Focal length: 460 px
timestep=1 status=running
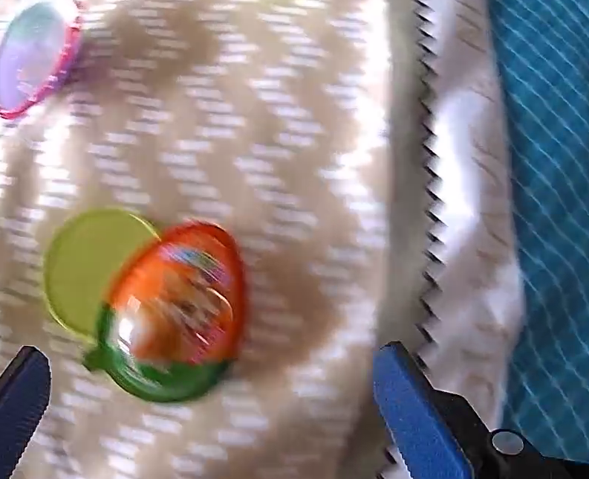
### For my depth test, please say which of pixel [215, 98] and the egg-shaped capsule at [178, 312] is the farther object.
Pixel [215, 98].

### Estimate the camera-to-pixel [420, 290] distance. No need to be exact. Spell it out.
Six inches.

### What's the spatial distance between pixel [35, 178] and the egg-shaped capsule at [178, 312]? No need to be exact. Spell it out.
Four inches.

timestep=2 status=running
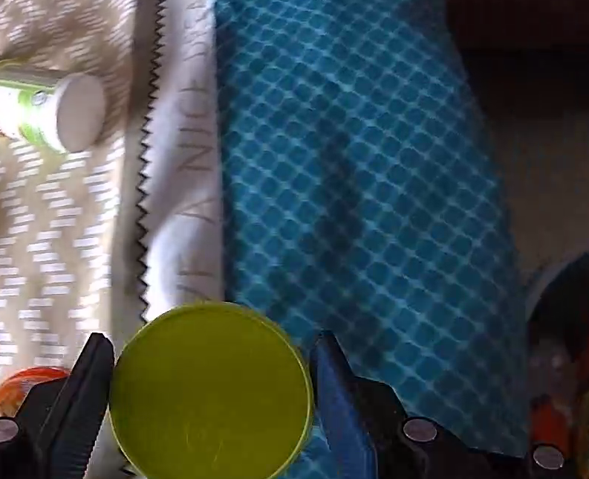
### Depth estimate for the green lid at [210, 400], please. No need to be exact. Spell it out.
Four inches.

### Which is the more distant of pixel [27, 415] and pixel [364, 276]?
Pixel [364, 276].

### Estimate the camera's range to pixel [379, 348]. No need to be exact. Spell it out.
Eight inches.

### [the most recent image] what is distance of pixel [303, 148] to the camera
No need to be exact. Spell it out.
Nine inches.

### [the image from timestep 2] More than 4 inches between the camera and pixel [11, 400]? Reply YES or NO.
YES.

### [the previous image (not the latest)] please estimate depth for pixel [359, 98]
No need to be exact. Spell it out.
Eight inches.

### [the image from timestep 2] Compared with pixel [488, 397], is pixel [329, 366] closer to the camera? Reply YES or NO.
YES.

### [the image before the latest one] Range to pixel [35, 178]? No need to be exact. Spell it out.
Seven inches.

